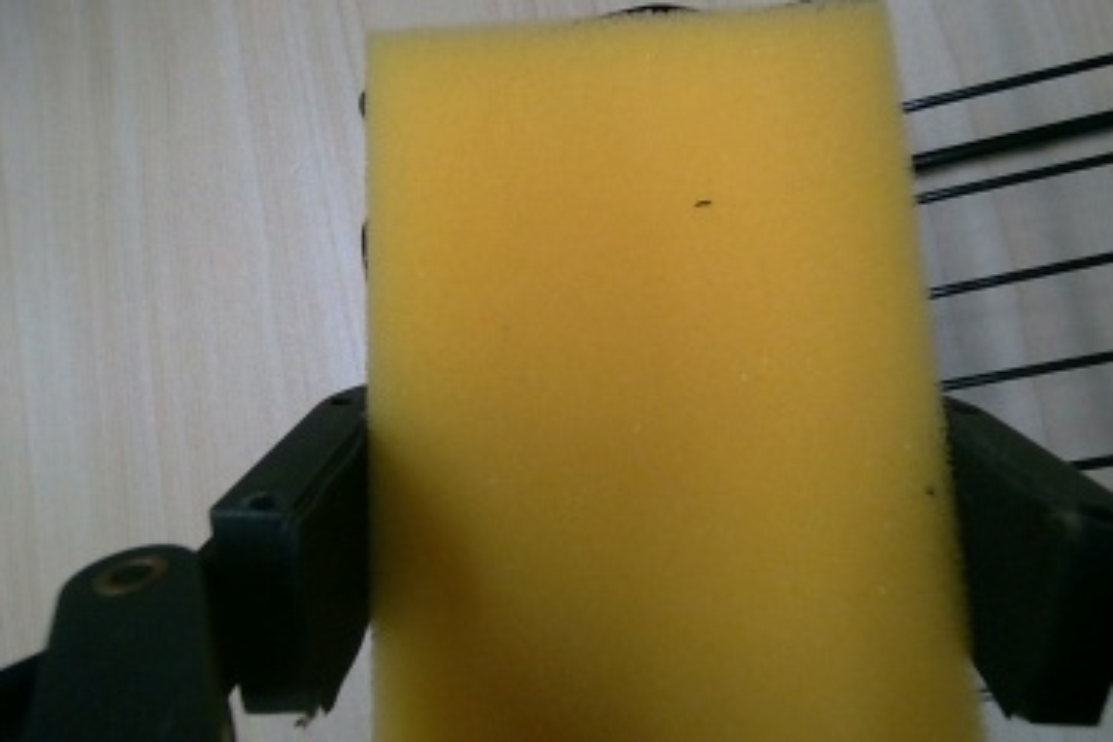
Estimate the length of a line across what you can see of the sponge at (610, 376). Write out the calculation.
True size ~ 6.5 cm
Opposite edges: (368, 381), (931, 370)
Size in pixels = sqrt((931 - 368)**2 + (381 - 370)**2) = 563 px
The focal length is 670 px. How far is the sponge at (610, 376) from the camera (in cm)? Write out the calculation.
Distance = focal length * true size / size in pixels = 670 * 6.5 / 563 = 7.7 cm
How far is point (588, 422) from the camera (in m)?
0.075
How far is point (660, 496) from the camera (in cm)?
7.4
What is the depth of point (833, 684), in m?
0.072
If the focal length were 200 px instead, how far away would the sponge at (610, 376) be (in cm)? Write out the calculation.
Distance = focal length * true size / size in pixels = 200 * 6.5 / 563 = 2.3 cm
